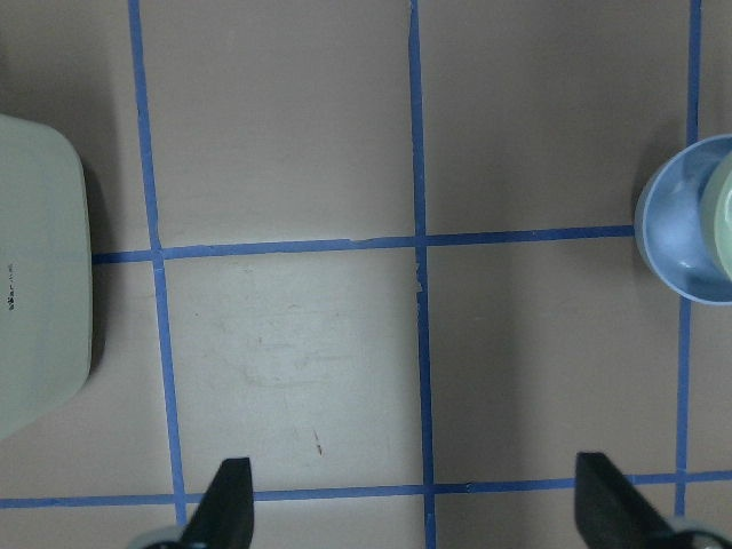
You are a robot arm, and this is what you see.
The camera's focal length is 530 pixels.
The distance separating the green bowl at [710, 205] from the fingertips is 366mm.
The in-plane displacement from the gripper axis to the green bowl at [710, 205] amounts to 247mm right and 84mm up.
